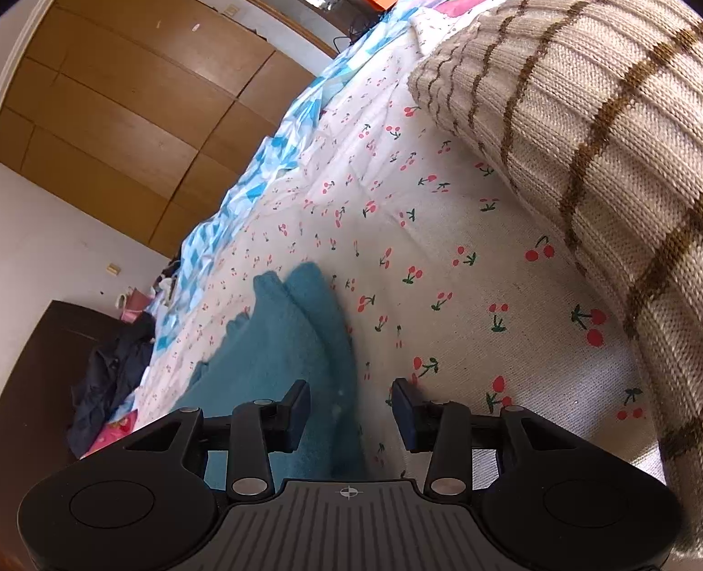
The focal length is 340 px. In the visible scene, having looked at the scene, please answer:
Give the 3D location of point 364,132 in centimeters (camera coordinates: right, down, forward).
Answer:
(1.4, -17.1, 35.2)

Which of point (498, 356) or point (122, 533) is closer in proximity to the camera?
point (122, 533)

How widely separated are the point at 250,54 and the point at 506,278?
7.258 feet

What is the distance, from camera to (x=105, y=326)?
1295mm

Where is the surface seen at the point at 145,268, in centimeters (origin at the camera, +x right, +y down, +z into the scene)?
(-141.8, -13.6, 202.4)

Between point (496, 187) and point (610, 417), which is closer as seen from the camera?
point (610, 417)

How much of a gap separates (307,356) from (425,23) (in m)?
0.454

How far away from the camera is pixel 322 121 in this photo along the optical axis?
1.670 feet

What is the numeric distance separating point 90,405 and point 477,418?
1.055m

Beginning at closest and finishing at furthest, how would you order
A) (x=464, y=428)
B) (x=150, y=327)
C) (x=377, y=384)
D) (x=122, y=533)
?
1. (x=122, y=533)
2. (x=464, y=428)
3. (x=377, y=384)
4. (x=150, y=327)

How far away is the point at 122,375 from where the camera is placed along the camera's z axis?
32.50 inches

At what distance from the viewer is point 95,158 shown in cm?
169.2

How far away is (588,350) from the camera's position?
0.096 meters

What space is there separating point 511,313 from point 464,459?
7.7 cm

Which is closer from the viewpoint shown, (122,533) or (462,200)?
(122,533)

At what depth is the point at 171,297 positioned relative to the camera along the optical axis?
3.727ft

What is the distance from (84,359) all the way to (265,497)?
155.0cm

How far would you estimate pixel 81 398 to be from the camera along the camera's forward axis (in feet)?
2.753

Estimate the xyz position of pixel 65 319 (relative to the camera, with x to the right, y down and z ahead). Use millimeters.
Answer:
(-1352, 136, 1173)

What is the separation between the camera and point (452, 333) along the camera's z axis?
141 millimetres

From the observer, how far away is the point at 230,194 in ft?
3.524

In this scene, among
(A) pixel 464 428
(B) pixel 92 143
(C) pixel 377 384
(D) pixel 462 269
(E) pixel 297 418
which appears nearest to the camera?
(A) pixel 464 428

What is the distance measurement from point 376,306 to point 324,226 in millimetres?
105
